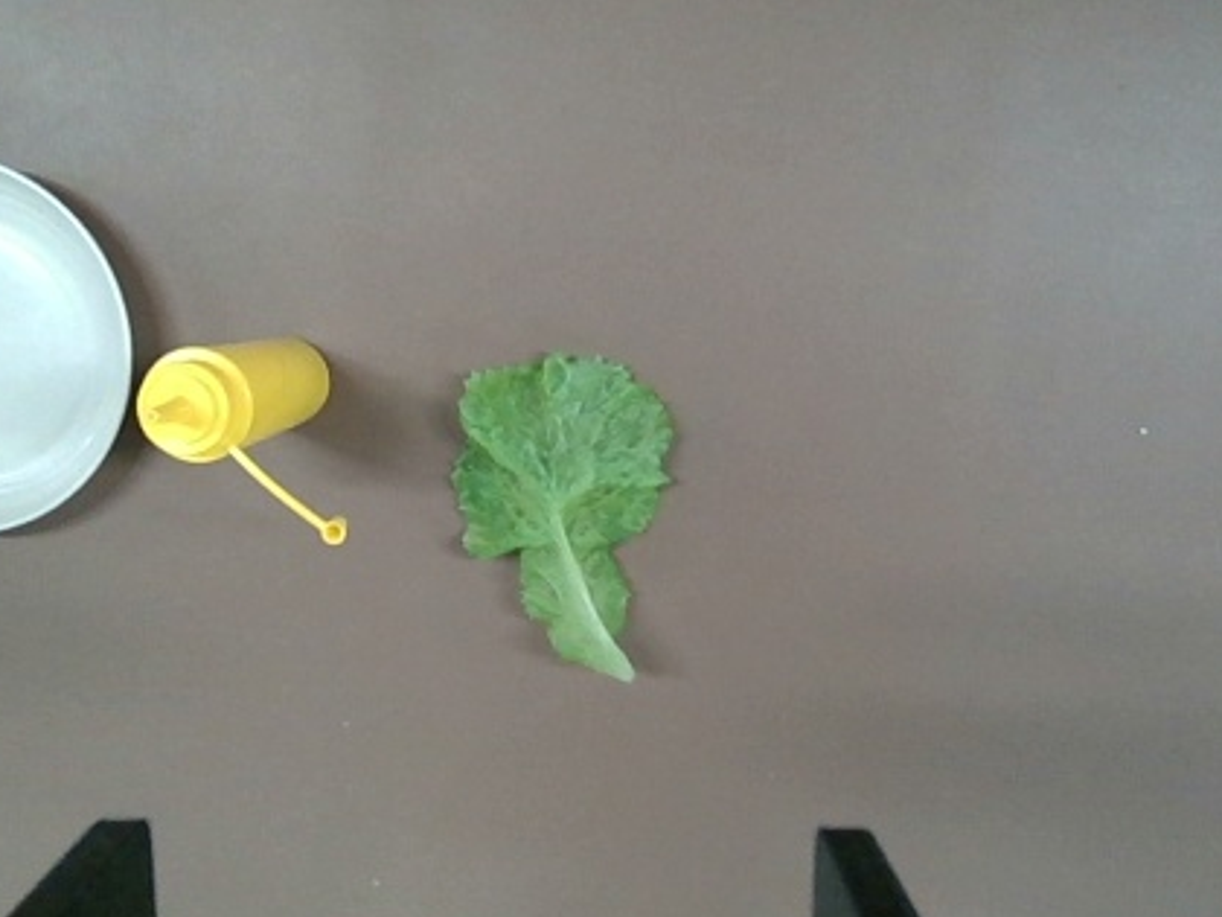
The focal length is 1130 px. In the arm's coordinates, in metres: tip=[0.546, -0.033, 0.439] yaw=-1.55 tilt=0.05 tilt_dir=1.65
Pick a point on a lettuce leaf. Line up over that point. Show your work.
Lettuce leaf: pixel (557, 475)
Spot straight below the gripper: (580, 461)
Offset right in the picture ≈ -0.012 m
Offset up in the picture ≈ -0.007 m
Picture right, in the arm's axes = (cos(yaw), sin(yaw)) = (cos(-1.55), sin(-1.55)) = (0.021, -1.000)
Picture up, in the arm's axes = (-sin(yaw), cos(yaw)) = (1.000, 0.021)
Move = offset right × picture right + offset up × picture up = -0.012 × (0.021, -1.000) + (-0.007) × (1.000, 0.021) = (-0.007, 0.012) m
Goal = tip + move = (0.546, -0.033) + (-0.007, 0.012) = (0.539, -0.021) m
Length of the move = √((-0.007)² + 0.012²) = 0.014 m
Lined up before moving (within 0.02 m)? 0.014 < 0.02, so yes
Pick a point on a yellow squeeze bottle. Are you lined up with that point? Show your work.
Yellow squeeze bottle: pixel (208, 403)
Spot straight below the gripper: (580, 461)
Offset right in the picture ≈ -0.149 m
Offset up in the picture ≈ 0.043 m
Picture right, in the arm's axes = (cos(yaw), sin(yaw)) = (cos(-1.55), sin(-1.55)) = (0.021, -1.000)
Picture up, in the arm's axes = (-sin(yaw), cos(yaw)) = (1.000, 0.021)
Move = offset right × picture right + offset up × picture up = -0.149 × (0.021, -1.000) + 0.043 × (1.000, 0.021) = (0.040, 0.150) m
Goal = tip + move = (0.546, -0.033) + (0.040, 0.150) = (0.586, 0.117) m
Length of the move = √(0.040² + 0.150²) = 0.155 m
Lined up (within 0.02 m)? 0.155 ≥ 0.02, so no
